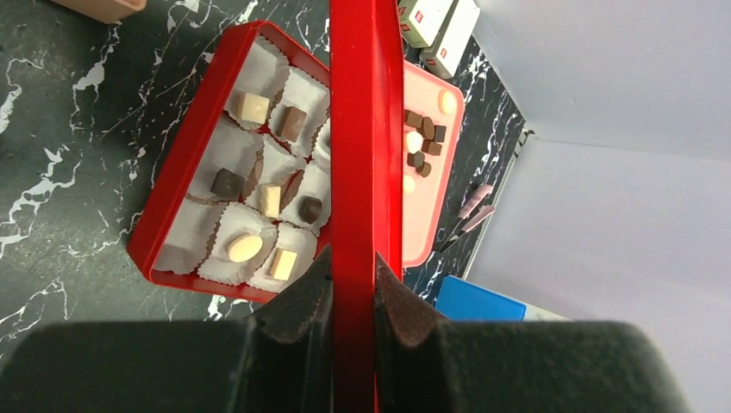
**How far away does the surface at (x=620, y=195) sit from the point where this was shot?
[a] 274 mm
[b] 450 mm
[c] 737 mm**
c

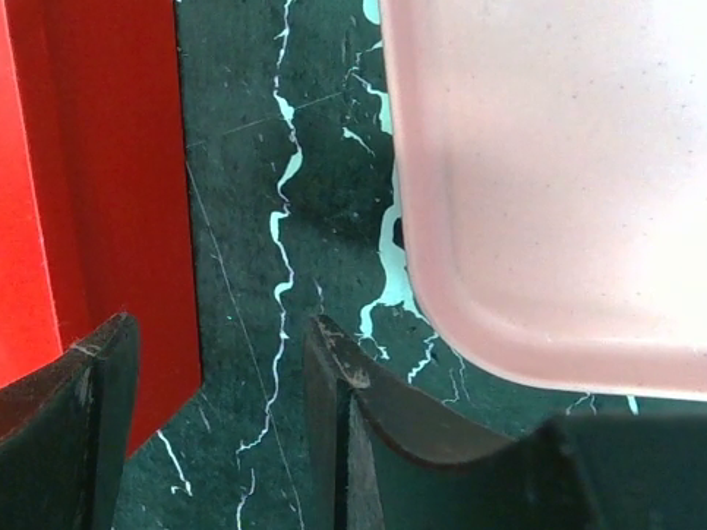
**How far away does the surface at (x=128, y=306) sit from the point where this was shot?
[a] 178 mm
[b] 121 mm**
a

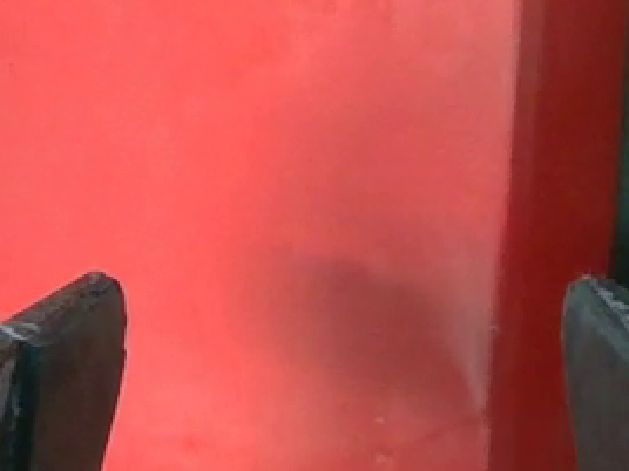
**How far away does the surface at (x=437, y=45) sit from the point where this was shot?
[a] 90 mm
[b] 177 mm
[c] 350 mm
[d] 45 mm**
b

